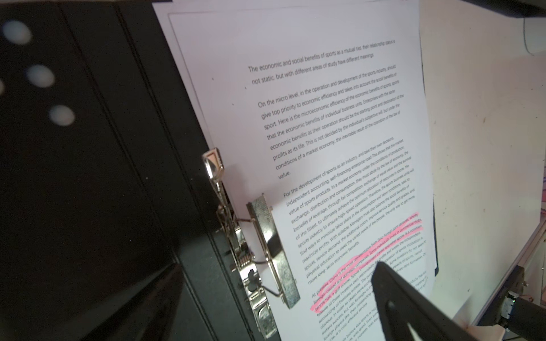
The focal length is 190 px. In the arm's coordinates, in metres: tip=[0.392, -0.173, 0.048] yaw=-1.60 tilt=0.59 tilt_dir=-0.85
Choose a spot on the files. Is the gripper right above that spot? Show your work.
Files: at (340, 148)
Spot straight below the gripper: (251, 249)
Error right in the picture ≈ 0.078 m
Error up in the picture ≈ 0.060 m
Picture right, in the arm's axes = (cos(yaw), sin(yaw)) = (cos(-1.60), sin(-1.60)) = (-0.029, -1.000)
Picture up, in the arm's axes = (-sin(yaw), cos(yaw)) = (1.000, -0.029)
Move = error right * picture right + error up * picture up = 0.078 * (-0.029, -1.000) + 0.060 * (1.000, -0.029) = (0.058, -0.080) m
New position = tip + move = (0.392, -0.173) + (0.058, -0.080) = (0.450, -0.253) m
Distance to move = sqrt(0.058^2 + (-0.080)^2) = 0.099 m
Lined up (within 0.02 m)? 0.099 >= 0.02, so no
